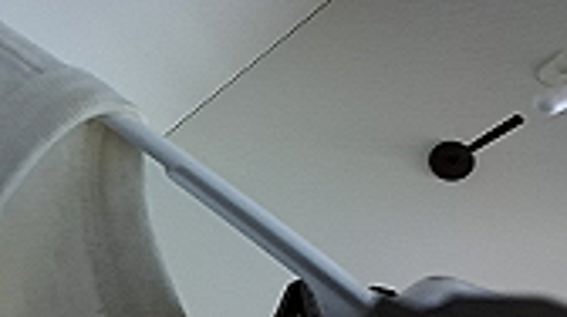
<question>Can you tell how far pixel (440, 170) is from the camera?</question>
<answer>36.3 cm.</answer>
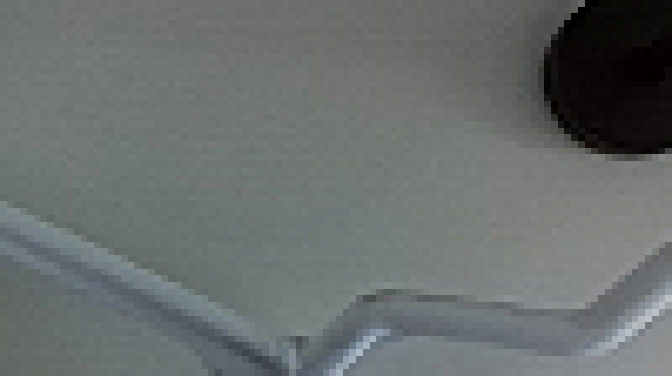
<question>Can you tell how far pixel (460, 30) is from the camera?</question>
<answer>24.1 cm.</answer>
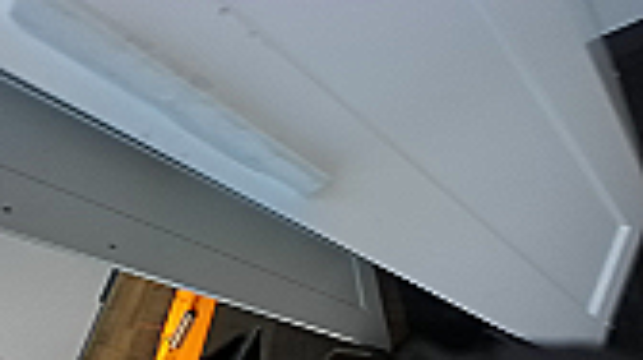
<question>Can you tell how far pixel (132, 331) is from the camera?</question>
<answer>231.3 cm.</answer>
